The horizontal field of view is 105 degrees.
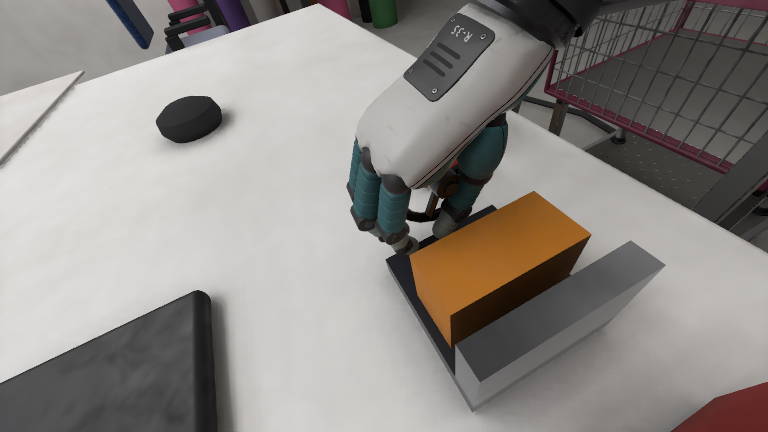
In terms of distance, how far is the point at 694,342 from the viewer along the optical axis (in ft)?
0.623

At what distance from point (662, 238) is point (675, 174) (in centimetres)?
109.5

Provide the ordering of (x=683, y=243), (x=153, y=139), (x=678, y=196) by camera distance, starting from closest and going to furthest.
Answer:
1. (x=683, y=243)
2. (x=153, y=139)
3. (x=678, y=196)

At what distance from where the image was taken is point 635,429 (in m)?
0.168

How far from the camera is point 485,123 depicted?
149 millimetres

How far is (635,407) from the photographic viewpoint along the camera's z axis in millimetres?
174

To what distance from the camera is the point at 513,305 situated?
19.4 centimetres

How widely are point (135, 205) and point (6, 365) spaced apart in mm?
200

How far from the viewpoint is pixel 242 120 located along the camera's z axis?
51.3cm

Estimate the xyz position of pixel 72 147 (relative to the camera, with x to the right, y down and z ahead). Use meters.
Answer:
(-0.595, -0.131, 0.567)

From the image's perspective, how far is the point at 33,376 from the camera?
23.4 centimetres

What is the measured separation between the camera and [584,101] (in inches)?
29.97

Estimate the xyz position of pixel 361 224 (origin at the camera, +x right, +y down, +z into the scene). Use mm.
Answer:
(-15, 6, 201)

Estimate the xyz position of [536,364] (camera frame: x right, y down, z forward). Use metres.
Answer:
(0.089, 0.087, 0.173)

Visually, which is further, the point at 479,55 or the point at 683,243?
the point at 683,243

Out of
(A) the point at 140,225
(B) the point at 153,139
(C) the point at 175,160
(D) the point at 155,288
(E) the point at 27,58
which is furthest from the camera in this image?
(E) the point at 27,58

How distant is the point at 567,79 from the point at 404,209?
36.37 inches

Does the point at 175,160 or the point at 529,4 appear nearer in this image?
the point at 529,4

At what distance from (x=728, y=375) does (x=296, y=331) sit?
0.284 m

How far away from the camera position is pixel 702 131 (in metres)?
0.621

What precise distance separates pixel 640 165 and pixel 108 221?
4.771 feet

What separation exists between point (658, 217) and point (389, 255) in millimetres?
232

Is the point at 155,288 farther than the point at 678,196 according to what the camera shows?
No
